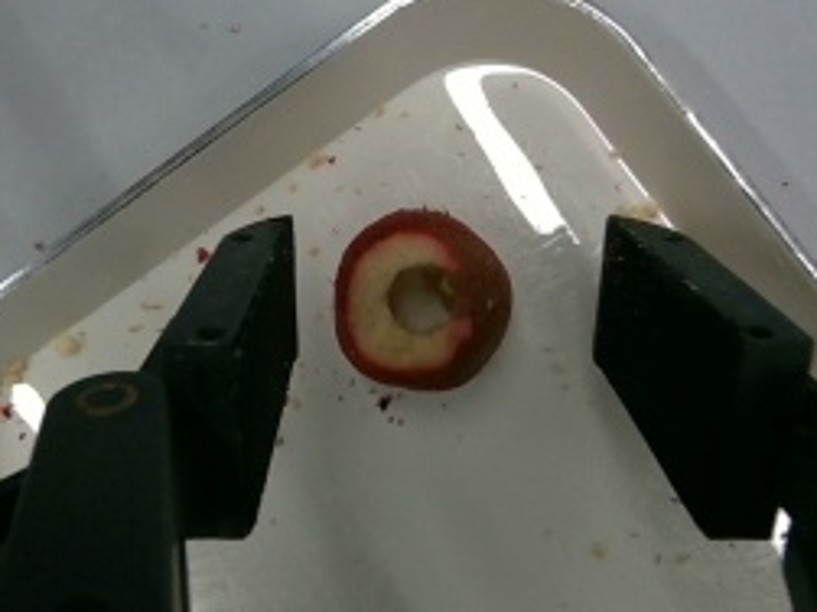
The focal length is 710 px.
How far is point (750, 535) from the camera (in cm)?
7.1
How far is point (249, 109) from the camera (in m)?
0.118
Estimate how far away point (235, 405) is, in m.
0.070
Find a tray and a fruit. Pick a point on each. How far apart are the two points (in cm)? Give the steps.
Tray: pixel (476, 496), depth: about 12.2 cm
Fruit: pixel (424, 284), depth: about 11.0 cm
Offset across the image: about 3.9 cm
Depth offset = 12.2 - 11.0 = 1.2 cm
Total distance = sqrt(offset across the image^2 + depth offset^2) = sqrt(3.9^2 + 1.2^2) = 4.1 cm
